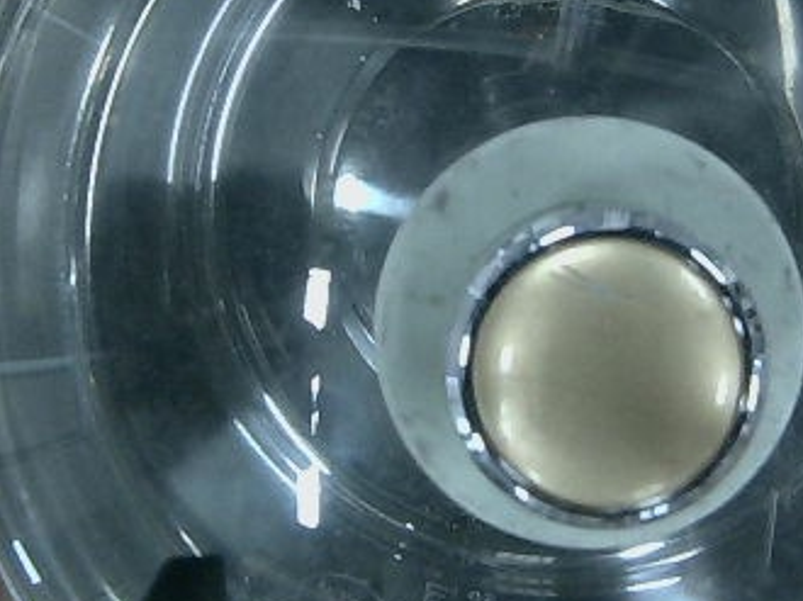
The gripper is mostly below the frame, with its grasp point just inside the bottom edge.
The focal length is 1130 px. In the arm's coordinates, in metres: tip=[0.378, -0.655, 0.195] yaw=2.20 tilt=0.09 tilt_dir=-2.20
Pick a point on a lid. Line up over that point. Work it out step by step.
Lid: pixel (580, 161)
Where the gripper would land: (551, 553)
Gap right in the picture ~ 0.006 m
Gap up in the picture ~ 0.059 m
Picture right, in the arm's axes = (cos(yaw), sin(yaw)) = (cos(2.20), sin(2.20)) = (-0.589, 0.808)
Picture up, in the arm's axes = (-sin(yaw), cos(yaw)) = (-0.808, -0.589)
Move = gap right * picture right + gap up * picture up = 0.006 * (-0.589, 0.808) + 0.059 * (-0.808, -0.589) = (-0.051, -0.030) m
Target = tip + move = (0.378, -0.655) + (-0.051, -0.030) = (0.327, -0.685) m
Distance to move = sqrt((-0.051)**2 + (-0.030)**2) = 0.059 m
Lined up before the move (within 0.02 m)? 0.059 >= 0.02, so no
